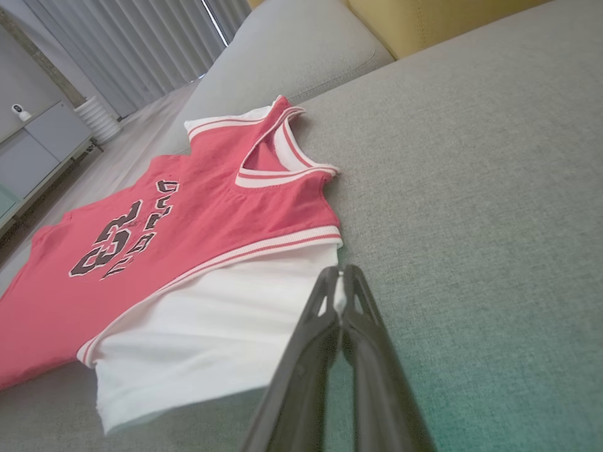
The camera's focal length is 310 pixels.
- Checking: how far is the surface at x=556, y=61 from my camera right now?
(1) 13.7 cm
(2) 8.2 cm
(3) 22.9 cm
- (3) 22.9 cm
- Based on this photo, what's the distance between the surface at x=544, y=314 and the surface at x=87, y=102?
(1) 103.9 cm
(2) 199.0 cm
(3) 381.0 cm
- (3) 381.0 cm
- Does the surface at x=72, y=312 lie beyond 17 cm of the camera?
(1) Yes
(2) No
- (1) Yes
- Distance of the surface at x=44, y=51 relative to the surface at x=72, y=312?
(1) 407.4 cm
(2) 893.1 cm
- (1) 407.4 cm
- Camera-to-surface at x=544, y=314 range?
(1) 12.0 cm
(2) 4.2 cm
(3) 20.3 cm
(4) 7.1 cm
- (1) 12.0 cm
- Calculate the distance from the surface at x=5, y=271 to the surface at x=556, y=61.
(1) 247.1 cm
(2) 495.3 cm
- (1) 247.1 cm
- If I'm looking through this camera, how far away is the surface at x=512, y=164?
(1) 24.9 cm
(2) 17.6 cm
- (2) 17.6 cm
- At what distance from the camera does the surface at x=87, y=102 appear?
(1) 186.3 cm
(2) 310.9 cm
- (2) 310.9 cm
